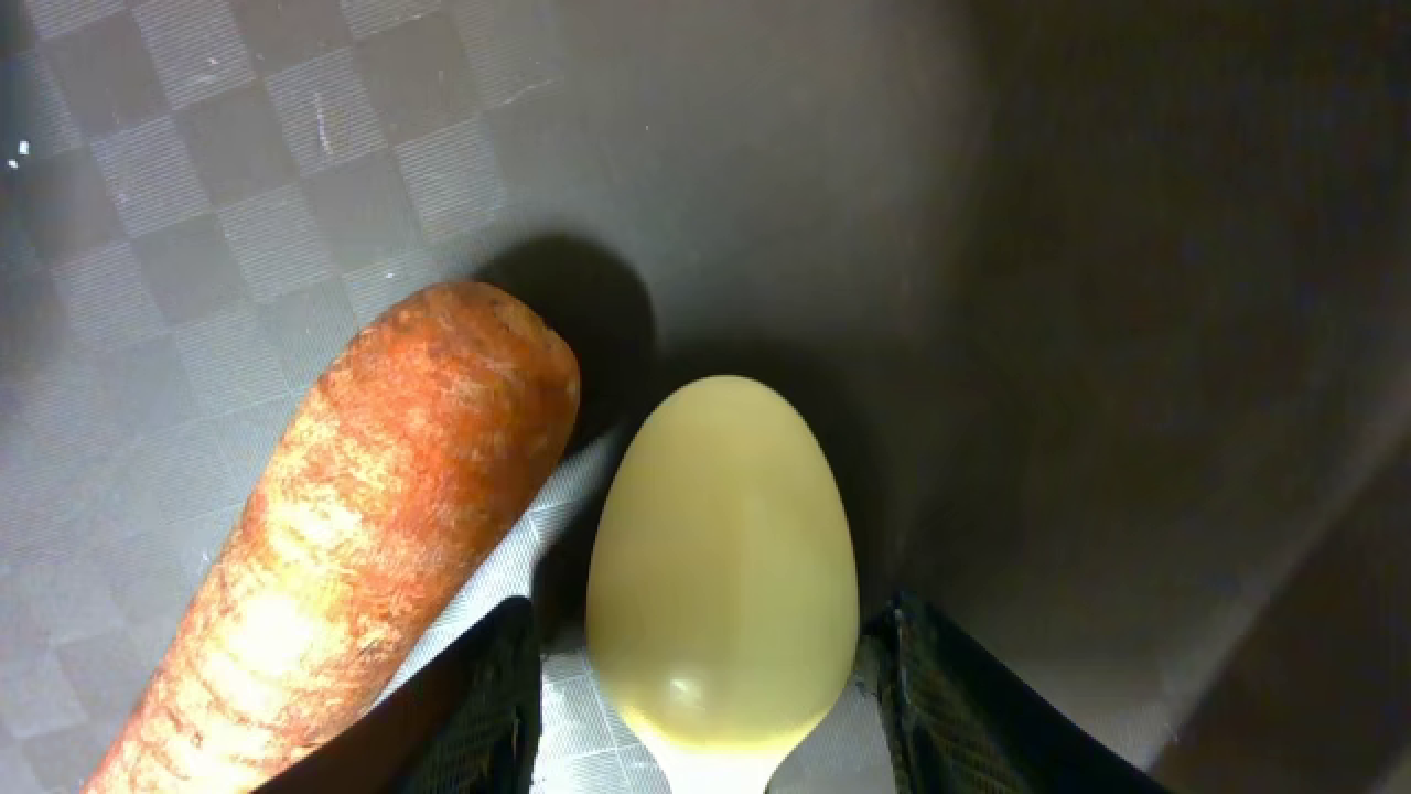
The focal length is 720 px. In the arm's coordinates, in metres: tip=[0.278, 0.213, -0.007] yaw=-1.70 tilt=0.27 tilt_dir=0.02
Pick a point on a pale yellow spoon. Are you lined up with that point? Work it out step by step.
Pale yellow spoon: at (722, 576)
Spot straight below the gripper: (697, 656)
Gap right in the image: about 0.003 m
Gap up in the image: about 0.015 m
Image right, in the arm's axes = (cos(yaw), sin(yaw)) = (cos(-1.70), sin(-1.70)) = (-0.129, -0.992)
Image up, in the arm's axes = (-sin(yaw), cos(yaw)) = (0.992, -0.129)
Move = gap right * image right + gap up * image up = 0.003 * (-0.129, -0.992) + 0.015 * (0.992, -0.129) = (0.014, -0.005) m
New position = tip + move = (0.278, 0.213) + (0.014, -0.005) = (0.292, 0.208) m
Length of the move = sqrt(0.014^2 + (-0.005)^2) = 0.015 m
Lined up (within 0.02 m)? 0.015 < 0.02, so yes
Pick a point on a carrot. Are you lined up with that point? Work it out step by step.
Carrot: at (419, 451)
Spot straight below the gripper: (697, 656)
Gap right in the image: about -0.025 m
Gap up in the image: about 0.033 m
Image right, in the arm's axes = (cos(yaw), sin(yaw)) = (cos(-1.70), sin(-1.70)) = (-0.129, -0.992)
Image up, in the arm's axes = (-sin(yaw), cos(yaw)) = (0.992, -0.129)
Move = gap right * image right + gap up * image up = -0.025 * (-0.129, -0.992) + 0.033 * (0.992, -0.129) = (0.036, 0.021) m
New position = tip + move = (0.278, 0.213) + (0.036, 0.021) = (0.314, 0.234) m
Length of the move = sqrt(0.036^2 + 0.021^2) = 0.042 m
Lined up (within 0.02 m)? 0.042 >= 0.02, so no
